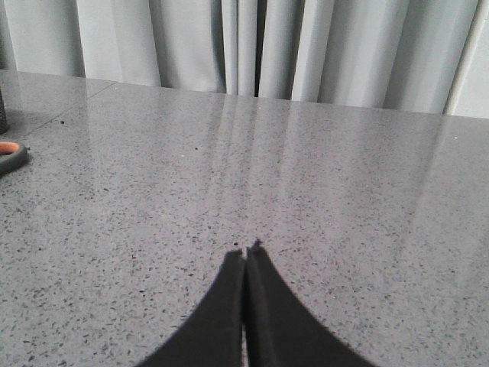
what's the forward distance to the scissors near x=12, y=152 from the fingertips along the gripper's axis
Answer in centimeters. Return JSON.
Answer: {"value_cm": 24.5}
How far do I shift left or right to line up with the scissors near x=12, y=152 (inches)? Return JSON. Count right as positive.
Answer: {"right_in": -8.6}
